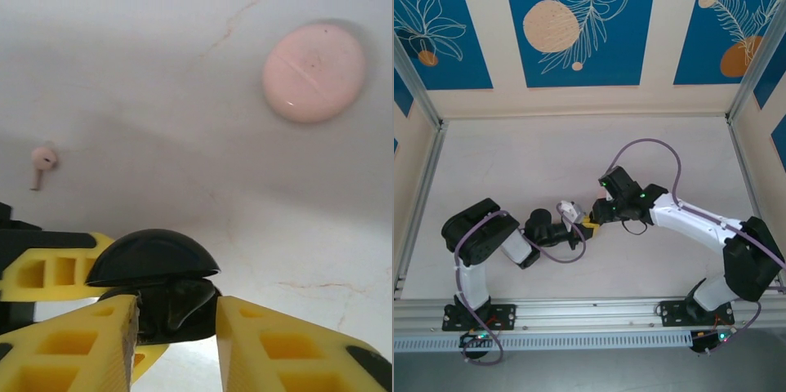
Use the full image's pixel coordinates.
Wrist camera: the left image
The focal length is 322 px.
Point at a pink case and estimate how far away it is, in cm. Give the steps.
Location: (314, 72)
Edges: (280, 41), (347, 107)
Size in the image = sqrt((347 - 280)^2 + (107 - 41)^2) = 94 px
Actual size ≈ 4.8 cm
Depth = focal length * actual size / size in the image = 322 * 4.8 / 94 = 16.4 cm
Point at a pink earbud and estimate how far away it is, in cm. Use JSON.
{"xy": [42, 161], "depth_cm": 22.4}
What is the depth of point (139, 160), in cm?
20.9
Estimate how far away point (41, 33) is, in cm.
23.6
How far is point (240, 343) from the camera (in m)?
0.065
